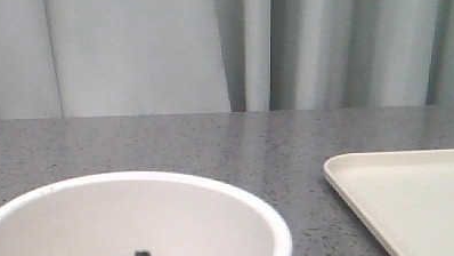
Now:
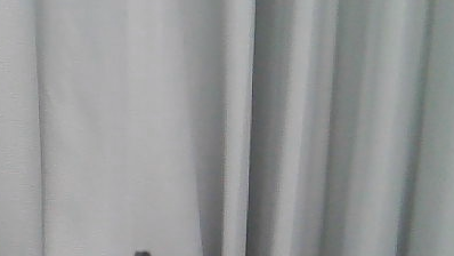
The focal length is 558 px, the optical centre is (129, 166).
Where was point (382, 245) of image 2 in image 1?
[419, 34]
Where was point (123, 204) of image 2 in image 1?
[135, 21]
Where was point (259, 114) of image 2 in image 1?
out of view
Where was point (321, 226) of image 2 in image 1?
[351, 23]
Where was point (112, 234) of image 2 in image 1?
[127, 56]
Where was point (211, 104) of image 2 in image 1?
out of view
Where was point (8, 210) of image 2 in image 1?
[14, 41]
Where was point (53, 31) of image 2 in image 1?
out of view
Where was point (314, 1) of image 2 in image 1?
out of view
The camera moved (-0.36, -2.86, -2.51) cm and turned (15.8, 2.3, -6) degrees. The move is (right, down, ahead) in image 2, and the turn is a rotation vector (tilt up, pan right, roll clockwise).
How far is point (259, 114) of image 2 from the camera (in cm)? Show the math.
Same point in image 1: out of view, so can't triangulate
Depth: about 65.9 cm
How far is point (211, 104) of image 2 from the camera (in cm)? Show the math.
Same point in image 1: out of view, so can't triangulate
Depth: about 64.6 cm
